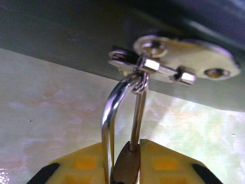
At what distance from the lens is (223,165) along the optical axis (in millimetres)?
138

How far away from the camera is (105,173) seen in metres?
0.06

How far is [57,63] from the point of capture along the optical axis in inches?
3.56

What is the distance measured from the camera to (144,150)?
0.08 m

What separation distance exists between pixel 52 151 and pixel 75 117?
2.5 cm

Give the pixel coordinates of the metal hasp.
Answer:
[168, 69]

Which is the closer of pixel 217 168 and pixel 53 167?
pixel 53 167

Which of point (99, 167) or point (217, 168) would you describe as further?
point (217, 168)

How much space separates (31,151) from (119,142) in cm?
5.6

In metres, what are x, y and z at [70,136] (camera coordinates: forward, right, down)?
(0.097, -0.033, 0.029)

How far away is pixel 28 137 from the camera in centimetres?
8.9

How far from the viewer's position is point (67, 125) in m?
0.10

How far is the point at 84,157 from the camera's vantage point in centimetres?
7.0

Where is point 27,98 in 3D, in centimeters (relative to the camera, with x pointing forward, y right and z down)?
(8.9, -5.7, 0.4)

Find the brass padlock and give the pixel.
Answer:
(127,165)

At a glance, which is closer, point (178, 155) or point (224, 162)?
point (178, 155)

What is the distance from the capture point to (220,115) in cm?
13.7

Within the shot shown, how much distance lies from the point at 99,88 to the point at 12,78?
51mm

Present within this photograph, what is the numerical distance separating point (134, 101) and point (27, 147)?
0.07 meters
